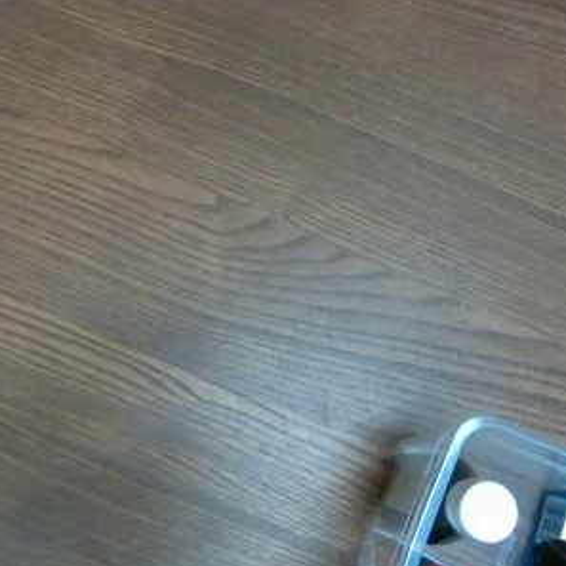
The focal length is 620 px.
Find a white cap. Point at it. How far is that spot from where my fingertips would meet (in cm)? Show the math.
Where the fingertips would meet: pixel (225, 562), depth ≈ 9.5 cm
White cap: pixel (485, 513), depth ≈ 30.4 cm
Ahead = object depth - fingertip depth = 30.4 - 9.5 = 20.9 cm
Right of the fingertips ≈ 12.6 cm
Down from the fingertips ≈ 5.0 cm
Total distance = sqrt(ahead^2 + right^2 + down^2) = sqrt(20.9^2 + 12.6^2 + 5.0^2) = 24.9 cm
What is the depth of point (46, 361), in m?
0.408
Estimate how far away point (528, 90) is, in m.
0.470
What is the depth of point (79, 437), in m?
0.403
